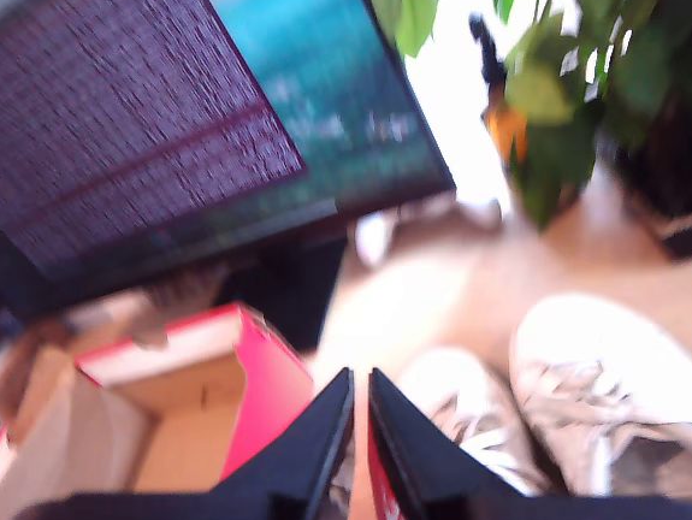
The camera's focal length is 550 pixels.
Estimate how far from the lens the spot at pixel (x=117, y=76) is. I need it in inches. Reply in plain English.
Along the camera's viewing axis, the spot at pixel (x=117, y=76) is 16.6 inches out.
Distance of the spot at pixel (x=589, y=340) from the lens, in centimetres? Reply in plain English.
In this image, the depth of the spot at pixel (x=589, y=340) is roughly 32.3 centimetres.
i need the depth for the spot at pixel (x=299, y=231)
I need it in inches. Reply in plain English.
The distance from the camera to the spot at pixel (x=299, y=231) is 18.7 inches.
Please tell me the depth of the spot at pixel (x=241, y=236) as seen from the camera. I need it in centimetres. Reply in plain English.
Looking through the camera, the spot at pixel (x=241, y=236) is about 49.5 centimetres away.
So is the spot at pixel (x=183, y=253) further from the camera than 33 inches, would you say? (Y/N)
N
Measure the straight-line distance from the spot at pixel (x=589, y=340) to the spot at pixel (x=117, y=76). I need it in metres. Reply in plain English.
Measured point to point, the spot at pixel (x=589, y=340) and the spot at pixel (x=117, y=76) are 0.382 metres apart.
